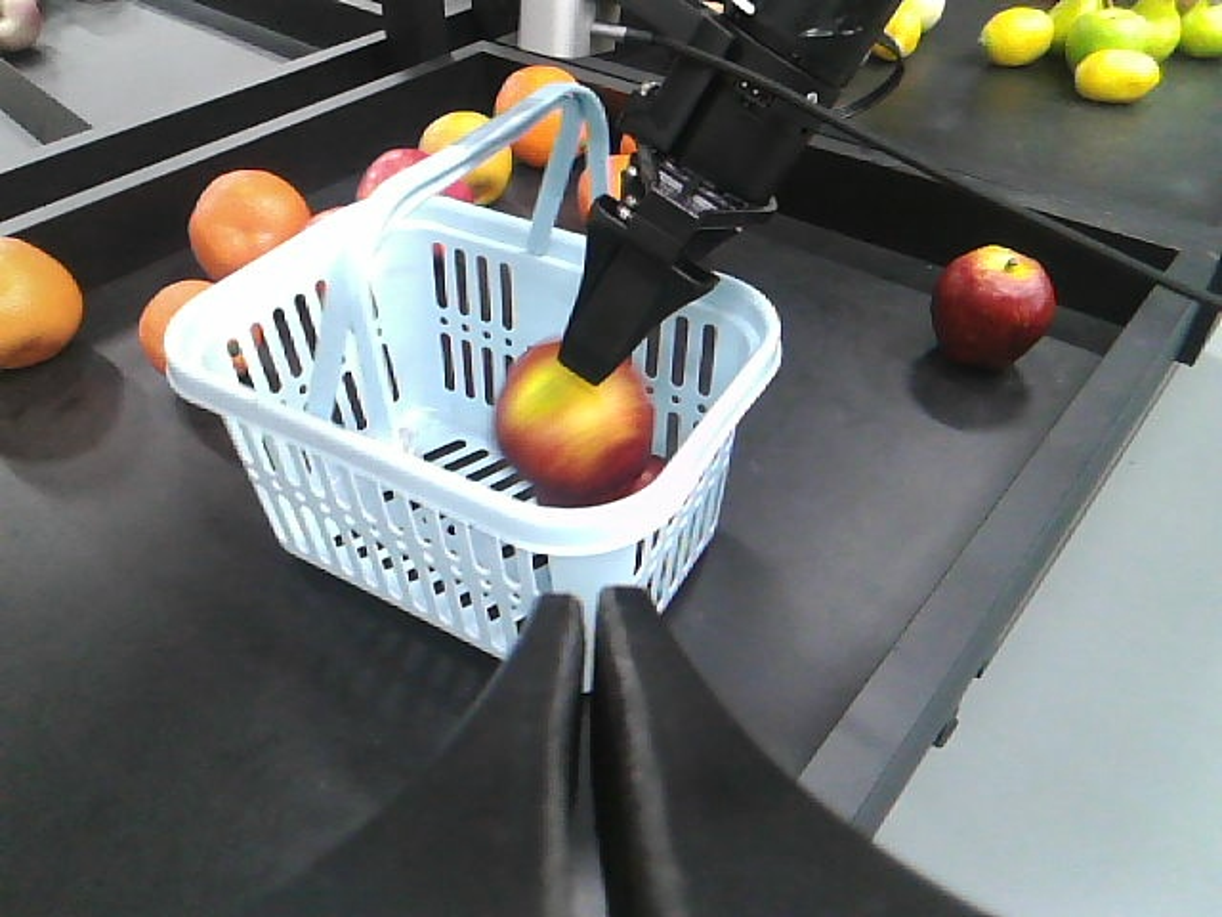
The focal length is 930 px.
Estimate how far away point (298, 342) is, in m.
0.530
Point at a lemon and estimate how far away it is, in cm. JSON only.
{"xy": [1114, 75], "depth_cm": 96.6}
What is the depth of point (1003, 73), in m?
1.078
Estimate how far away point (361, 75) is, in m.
1.022
